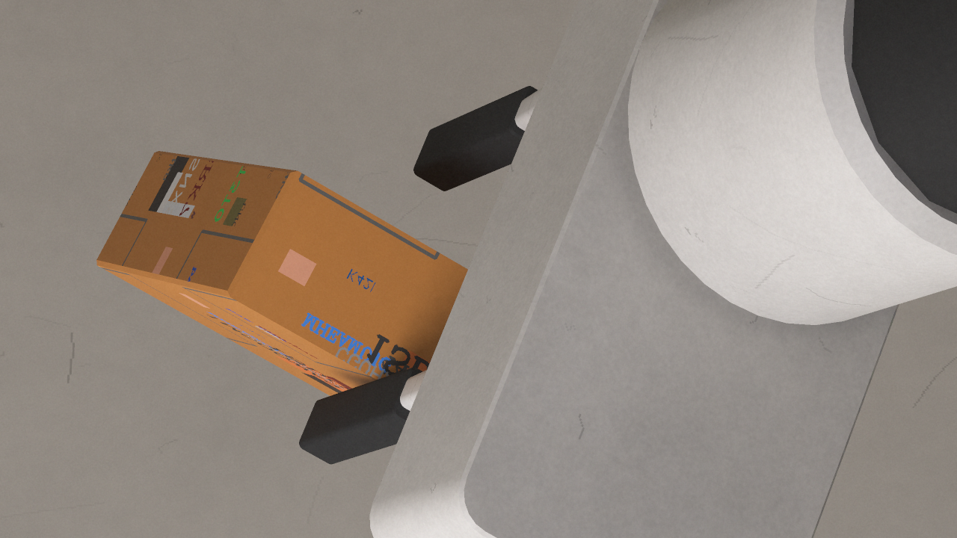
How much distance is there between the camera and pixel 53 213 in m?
1.352

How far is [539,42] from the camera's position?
4.618ft

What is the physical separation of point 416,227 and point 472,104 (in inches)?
2.35

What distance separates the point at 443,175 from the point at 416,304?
0.127 ft

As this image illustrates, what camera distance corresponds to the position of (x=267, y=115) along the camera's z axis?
4.541ft

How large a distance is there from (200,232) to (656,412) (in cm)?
15.6

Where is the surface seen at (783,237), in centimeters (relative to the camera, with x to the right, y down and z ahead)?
(4.5, -0.5, 65.3)

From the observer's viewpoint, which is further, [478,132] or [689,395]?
[478,132]

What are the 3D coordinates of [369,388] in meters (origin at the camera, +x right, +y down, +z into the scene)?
(-0.019, 0.021, 0.784)

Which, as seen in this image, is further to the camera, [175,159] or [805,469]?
[175,159]

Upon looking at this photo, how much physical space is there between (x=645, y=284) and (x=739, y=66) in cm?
4.4

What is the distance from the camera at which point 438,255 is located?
0.787 m

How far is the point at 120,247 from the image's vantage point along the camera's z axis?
0.844 meters

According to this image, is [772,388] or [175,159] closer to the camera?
[772,388]

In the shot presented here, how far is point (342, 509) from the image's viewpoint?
1.256 metres

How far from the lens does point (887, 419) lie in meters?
1.278

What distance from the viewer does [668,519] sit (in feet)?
2.200
